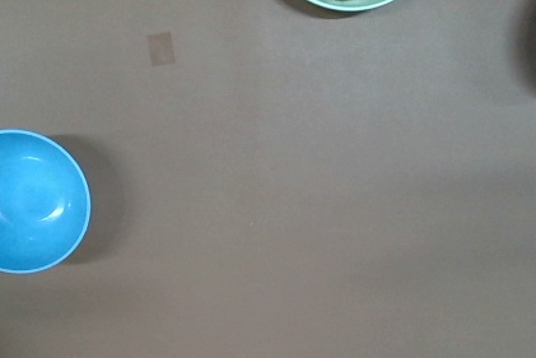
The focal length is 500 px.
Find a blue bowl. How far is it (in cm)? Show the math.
Position in the image: (17, 201)
Edges: (15, 130), (15, 273)
Apparent span = 273 - 130 = 143 px
Real span ≈ 13.3 cm
Distance from the camera = focal length * real span / apparent span = 500 * 13.3 / 143 = 46.5 cm
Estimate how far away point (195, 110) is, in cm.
50.2
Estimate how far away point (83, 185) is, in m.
0.46
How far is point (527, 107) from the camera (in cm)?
53.0
